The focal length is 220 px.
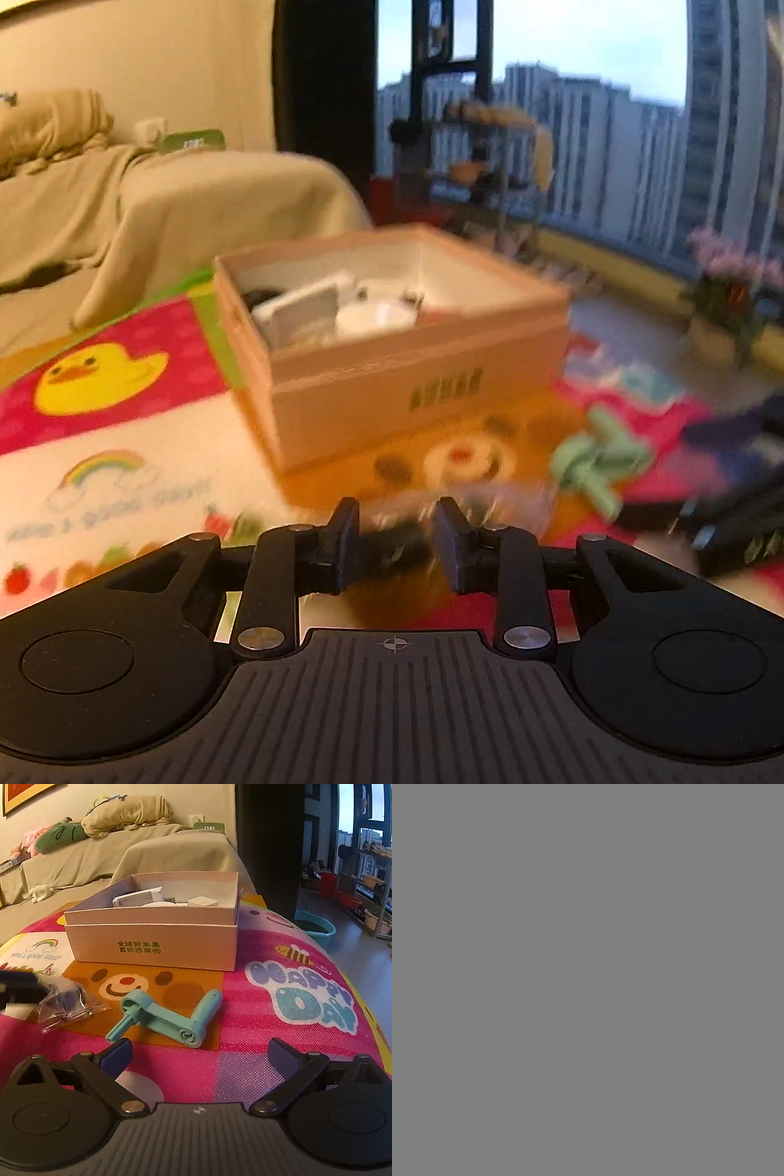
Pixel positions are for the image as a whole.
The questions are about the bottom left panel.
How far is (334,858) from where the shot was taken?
102.26 inches

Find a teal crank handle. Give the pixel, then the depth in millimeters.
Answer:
(166,1017), 154 millimeters

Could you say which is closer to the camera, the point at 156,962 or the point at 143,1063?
the point at 143,1063

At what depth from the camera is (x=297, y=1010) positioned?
0.181m

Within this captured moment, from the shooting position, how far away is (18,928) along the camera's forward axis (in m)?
0.679

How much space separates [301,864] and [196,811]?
660 mm

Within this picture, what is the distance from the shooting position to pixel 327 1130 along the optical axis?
4.0 centimetres

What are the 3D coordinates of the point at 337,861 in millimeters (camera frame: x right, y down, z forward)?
(2115, -1817, 2547)

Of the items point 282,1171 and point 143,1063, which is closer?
point 282,1171

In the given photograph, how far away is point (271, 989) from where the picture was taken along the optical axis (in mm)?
203

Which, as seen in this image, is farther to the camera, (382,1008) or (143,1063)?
(382,1008)

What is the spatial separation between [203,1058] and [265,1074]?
4.4 cm

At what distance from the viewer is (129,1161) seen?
1.36 inches

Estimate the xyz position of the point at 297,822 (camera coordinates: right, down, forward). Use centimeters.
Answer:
(44.8, -71.2, 75.5)

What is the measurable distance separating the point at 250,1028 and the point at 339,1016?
9.9 centimetres

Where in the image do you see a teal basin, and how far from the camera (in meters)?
(319, 925), 1.362 meters

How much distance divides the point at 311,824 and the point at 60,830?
3.341 meters

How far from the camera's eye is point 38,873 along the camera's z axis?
1050mm

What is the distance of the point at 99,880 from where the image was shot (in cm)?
103.4

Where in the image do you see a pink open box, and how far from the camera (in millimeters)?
(154, 944), 223 millimeters
